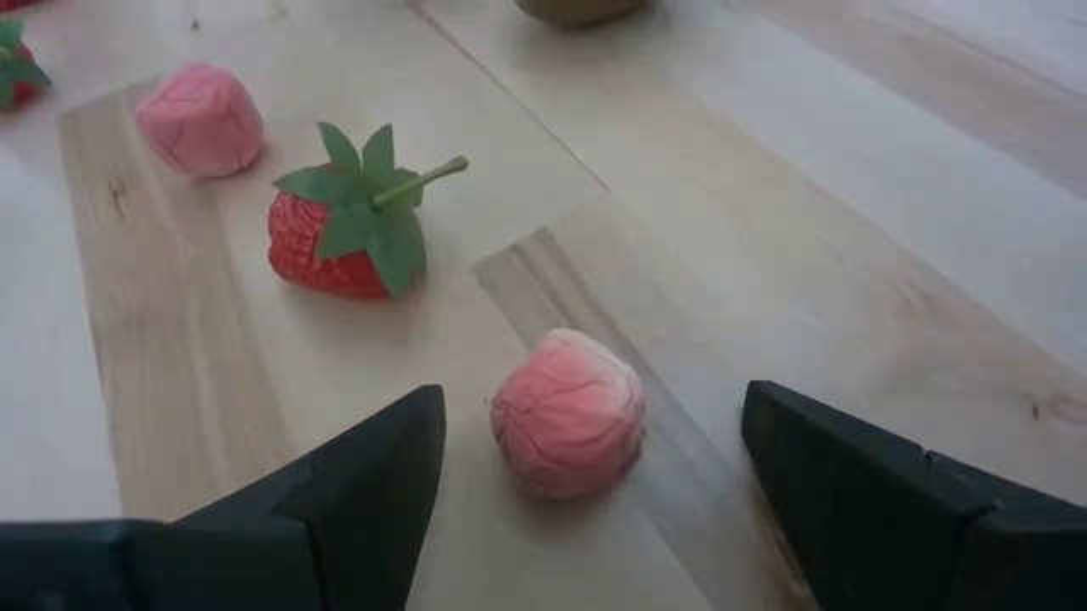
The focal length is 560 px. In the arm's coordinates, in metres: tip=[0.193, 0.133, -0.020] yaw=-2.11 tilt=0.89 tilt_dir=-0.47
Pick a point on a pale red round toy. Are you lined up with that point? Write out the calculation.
Pale red round toy: at (569, 413)
Where the gripper would land if lowered straight down: (598, 403)
Error right in the picture ≈ -0.005 m
Error up in the picture ≈ -0.007 m
Picture right, in the arm's axes = (cos(yaw), sin(yaw)) = (cos(-2.11), sin(-2.11)) = (-0.513, -0.858)
Picture up, in the arm's axes = (-sin(yaw), cos(yaw)) = (0.858, -0.513)
Move = error right * picture right + error up * picture up = -0.005 * (-0.513, -0.858) + (-0.007) * (0.858, -0.513) = (-0.003, 0.008) m
Goal = tip + move = (0.193, 0.133) + (-0.003, 0.008) = (0.190, 0.141) m
Length of the move = sqrt((-0.003)^2 + 0.008^2) = 0.009 m
Lined up (within 0.02 m)? 0.009 < 0.02, so yes
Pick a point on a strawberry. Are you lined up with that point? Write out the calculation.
Strawberry: at (349, 240)
Where the gripper would land if lowered straight down: (598, 403)
Error right in the picture ≈ -0.052 m
Error up in the picture ≈ 0.033 m
Picture right, in the arm's axes = (cos(yaw), sin(yaw)) = (cos(-2.11), sin(-2.11)) = (-0.513, -0.858)
Picture up, in the arm's axes = (-sin(yaw), cos(yaw)) = (0.858, -0.513)
Move = error right * picture right + error up * picture up = -0.052 * (-0.513, -0.858) + 0.033 * (0.858, -0.513) = (0.055, 0.028) m
Goal = tip + move = (0.193, 0.133) + (0.055, 0.028) = (0.248, 0.161) m
Length of the move = sqrt(0.055^2 + 0.028^2) = 0.062 m
Lined up (within 0.02 m)? 0.062 >= 0.02, so no
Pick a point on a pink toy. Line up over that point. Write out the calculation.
Pink toy: at (201, 119)
Where the gripper would land if lowered straight down: (598, 403)
Error right in the picture ≈ -0.105 m
Error up in the picture ≈ 0.080 m
Picture right, in the arm's axes = (cos(yaw), sin(yaw)) = (cos(-2.11), sin(-2.11)) = (-0.513, -0.858)
Picture up, in the arm's axes = (-sin(yaw), cos(yaw)) = (0.858, -0.513)
Move = error right * picture right + error up * picture up = -0.105 * (-0.513, -0.858) + 0.080 * (0.858, -0.513) = (0.123, 0.049) m
Goal = tip + move = (0.193, 0.133) + (0.123, 0.049) = (0.316, 0.182) m
Length of the move = sqrt(0.123^2 + 0.049^2) = 0.132 m
Lined up to begin with (within 0.02 m)? 0.132 >= 0.02, so no
